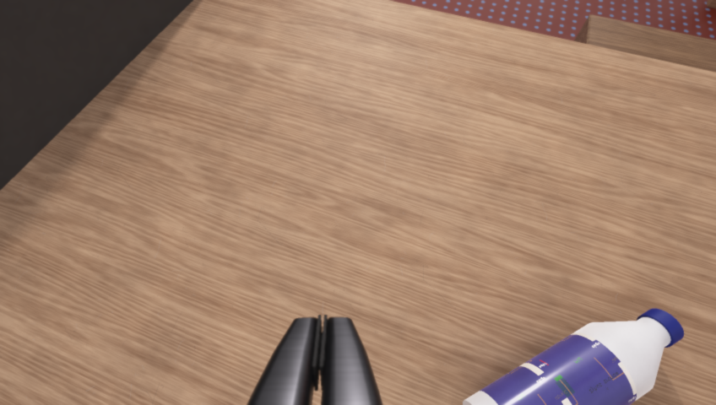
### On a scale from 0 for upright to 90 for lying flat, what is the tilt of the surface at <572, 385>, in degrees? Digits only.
79

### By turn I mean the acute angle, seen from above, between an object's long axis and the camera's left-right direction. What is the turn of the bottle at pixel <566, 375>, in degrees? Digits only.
27

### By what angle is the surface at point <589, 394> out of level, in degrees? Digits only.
9

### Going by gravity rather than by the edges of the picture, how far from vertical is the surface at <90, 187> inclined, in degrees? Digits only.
90

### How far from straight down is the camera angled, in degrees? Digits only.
29

